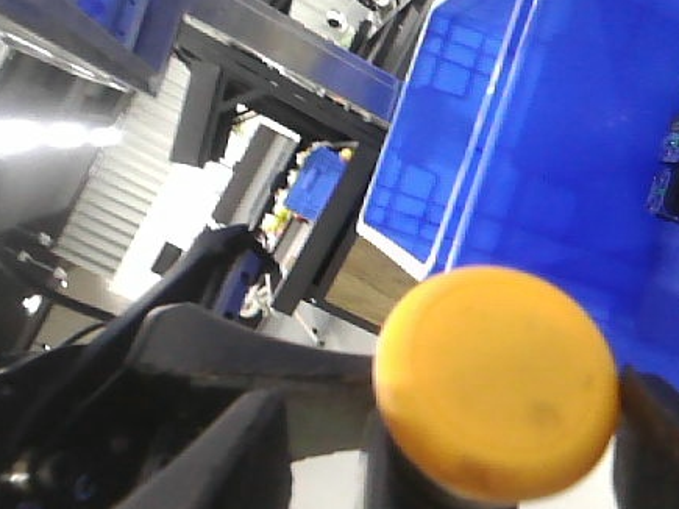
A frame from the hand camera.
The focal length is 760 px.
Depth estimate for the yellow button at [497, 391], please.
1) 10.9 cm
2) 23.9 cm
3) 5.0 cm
1

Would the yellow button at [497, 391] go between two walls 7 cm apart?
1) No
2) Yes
2

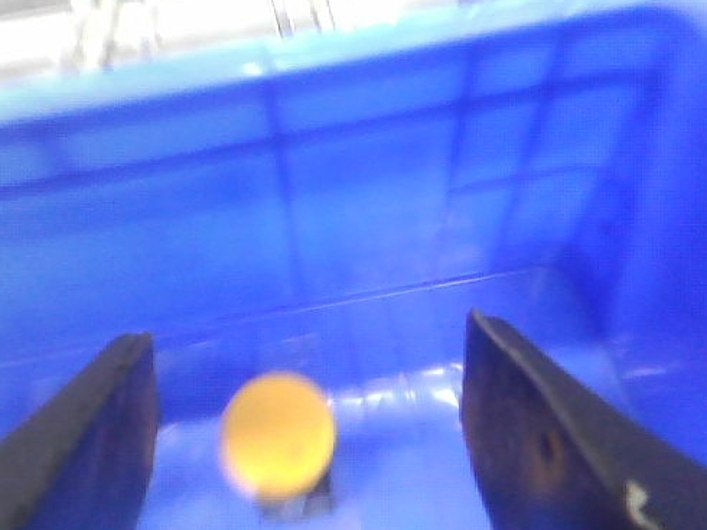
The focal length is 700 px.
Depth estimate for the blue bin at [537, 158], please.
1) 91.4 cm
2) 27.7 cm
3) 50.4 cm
2

